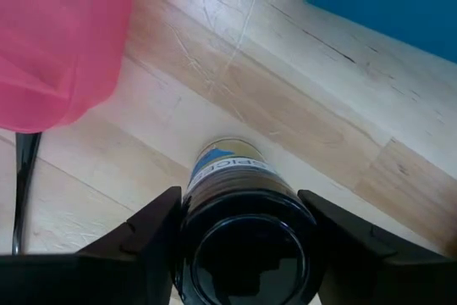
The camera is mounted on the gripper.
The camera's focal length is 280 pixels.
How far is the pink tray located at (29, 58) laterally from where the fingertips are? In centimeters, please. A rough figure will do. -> 12 cm to the left, approximately.
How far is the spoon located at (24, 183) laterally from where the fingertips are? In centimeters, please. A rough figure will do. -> 13 cm to the left, approximately.
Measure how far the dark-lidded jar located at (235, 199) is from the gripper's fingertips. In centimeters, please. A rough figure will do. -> approx 3 cm
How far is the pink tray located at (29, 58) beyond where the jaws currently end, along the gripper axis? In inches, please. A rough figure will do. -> 3 in in the pointing direction.
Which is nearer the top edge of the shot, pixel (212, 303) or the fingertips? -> The fingertips are nearer the top of the shot than pixel (212, 303).
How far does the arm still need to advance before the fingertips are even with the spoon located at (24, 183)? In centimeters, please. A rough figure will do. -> Around 6 cm to go.
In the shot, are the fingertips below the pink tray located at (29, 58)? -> Yes.
